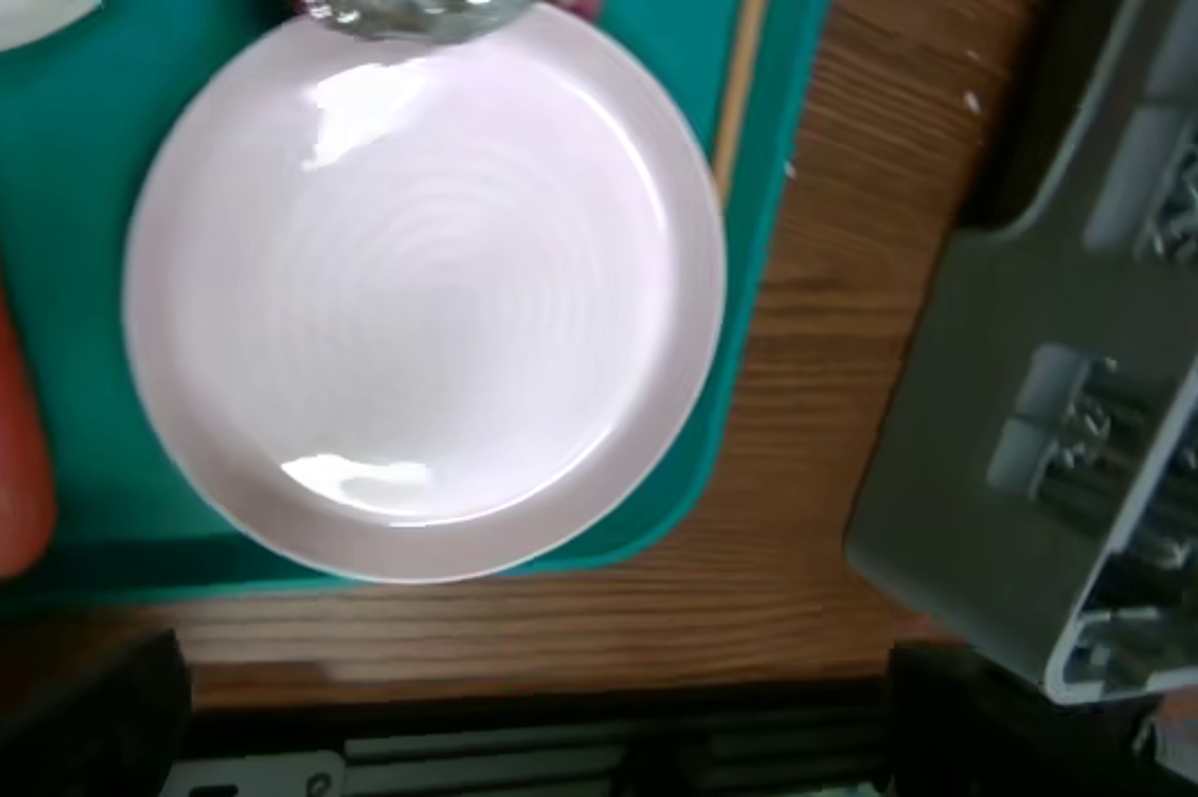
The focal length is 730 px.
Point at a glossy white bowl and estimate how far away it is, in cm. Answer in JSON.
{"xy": [426, 271], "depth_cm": 23.5}
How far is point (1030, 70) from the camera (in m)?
0.294
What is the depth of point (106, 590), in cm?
22.4
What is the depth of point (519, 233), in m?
0.241
